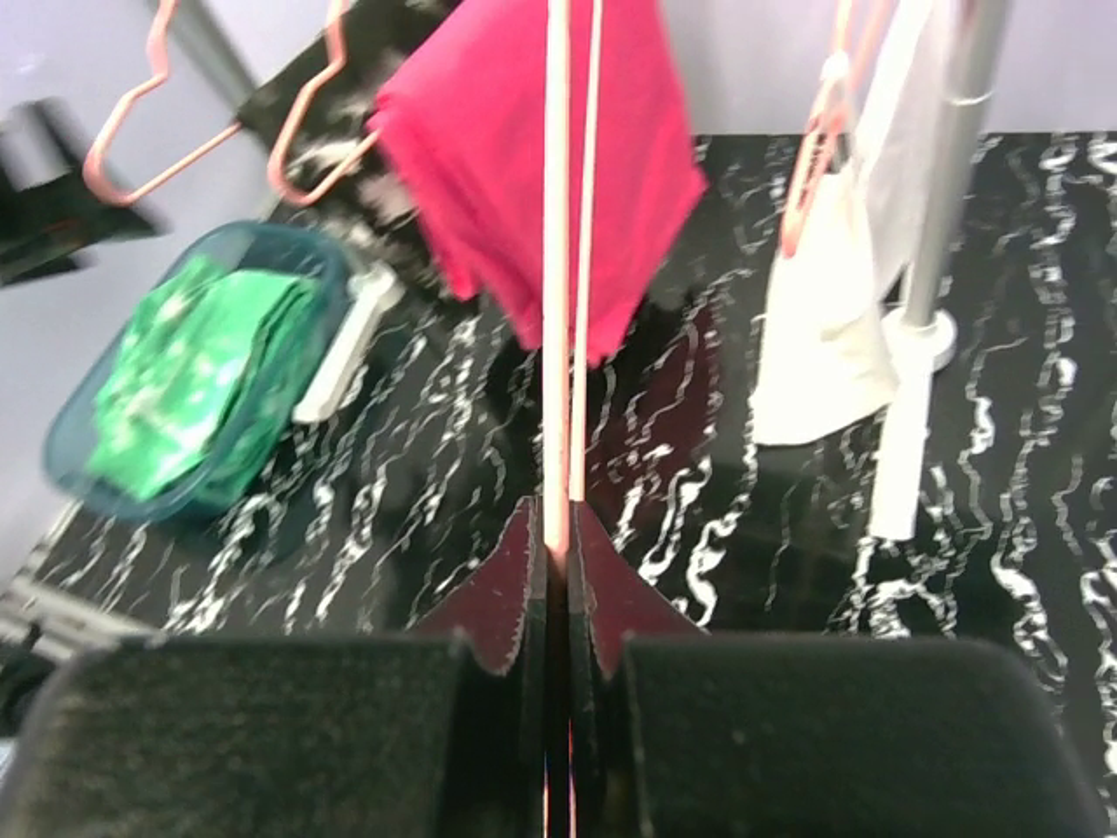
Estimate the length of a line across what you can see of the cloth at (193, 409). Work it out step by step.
Physical size ≈ 27.3 cm
Edge pixels: (155, 496), (254, 271)
Apparent size = √((254 − 155)² + (496 − 271)²) = 246 px
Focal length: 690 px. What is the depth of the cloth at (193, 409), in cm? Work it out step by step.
Distance = focal length × physical size / apparent size = 690 × 27.3 / 246 = 76.6 cm
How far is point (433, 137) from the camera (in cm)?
39.5
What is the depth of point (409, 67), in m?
0.39
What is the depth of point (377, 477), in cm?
68.6
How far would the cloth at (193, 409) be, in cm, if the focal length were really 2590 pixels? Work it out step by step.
Distance = focal length × physical size / apparent size = 2590 × 27.3 / 246 = 287.4 cm
